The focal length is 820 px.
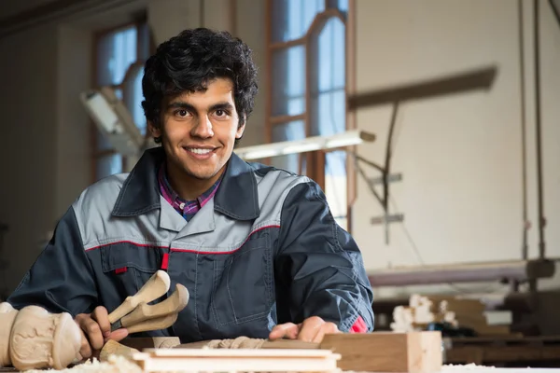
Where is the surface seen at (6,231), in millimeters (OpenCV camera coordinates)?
(-2176, 360, 6547)

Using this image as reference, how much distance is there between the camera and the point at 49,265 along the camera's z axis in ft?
5.66

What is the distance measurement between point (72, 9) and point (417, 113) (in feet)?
10.4

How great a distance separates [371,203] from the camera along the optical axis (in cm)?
454

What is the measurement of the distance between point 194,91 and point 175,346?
564mm

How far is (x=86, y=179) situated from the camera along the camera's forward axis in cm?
622

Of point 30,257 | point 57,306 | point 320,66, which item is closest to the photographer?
point 57,306

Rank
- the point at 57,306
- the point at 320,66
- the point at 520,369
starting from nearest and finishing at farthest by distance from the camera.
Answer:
the point at 520,369, the point at 57,306, the point at 320,66

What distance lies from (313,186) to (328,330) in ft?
1.95

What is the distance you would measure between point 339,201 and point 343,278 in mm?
3149

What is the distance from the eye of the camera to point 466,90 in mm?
4270

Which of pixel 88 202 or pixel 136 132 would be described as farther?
pixel 136 132

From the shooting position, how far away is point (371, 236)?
455cm

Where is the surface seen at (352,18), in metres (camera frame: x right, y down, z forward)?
(0.42, -0.97, 4.73)

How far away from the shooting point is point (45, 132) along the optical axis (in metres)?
6.34

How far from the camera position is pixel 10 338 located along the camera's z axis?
125cm

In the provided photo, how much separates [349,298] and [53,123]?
16.9 ft

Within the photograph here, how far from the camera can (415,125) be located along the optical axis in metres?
4.41

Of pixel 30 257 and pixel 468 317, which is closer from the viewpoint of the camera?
pixel 468 317

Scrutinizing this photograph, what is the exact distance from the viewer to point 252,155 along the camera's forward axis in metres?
4.83

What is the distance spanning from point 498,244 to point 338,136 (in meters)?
0.99

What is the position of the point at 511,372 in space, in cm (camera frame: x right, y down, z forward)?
(28, 22, 99)

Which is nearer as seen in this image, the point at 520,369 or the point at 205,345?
the point at 520,369
